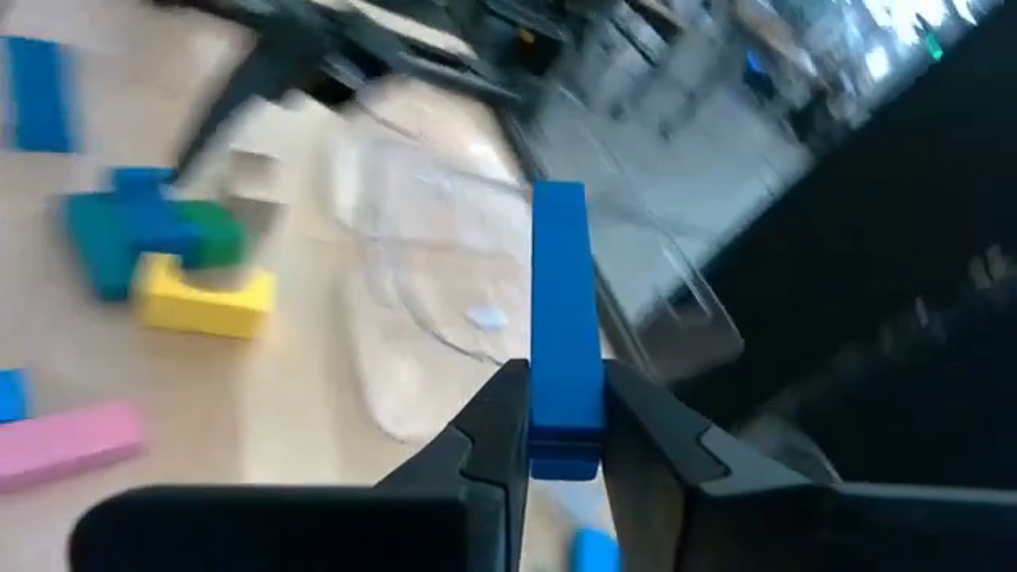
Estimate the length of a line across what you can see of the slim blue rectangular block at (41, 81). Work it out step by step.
True size: about 6.4 cm
Edge pixels: (40, 41), (43, 152)
Size in pixels = sqrt((43 - 40)^2 + (152 - 41)^2) = 111 px
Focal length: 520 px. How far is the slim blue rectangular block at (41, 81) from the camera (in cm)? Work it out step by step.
Depth = focal length * true size / size in pixels = 520 * 6.4 / 111 = 30.0 cm
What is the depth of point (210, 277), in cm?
31.6
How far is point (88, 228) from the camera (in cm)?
28.4
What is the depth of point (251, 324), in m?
0.296
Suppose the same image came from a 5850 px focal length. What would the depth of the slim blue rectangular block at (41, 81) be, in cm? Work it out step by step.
Depth = focal length * true size / size in pixels = 5850 * 6.4 / 111 = 337.3 cm
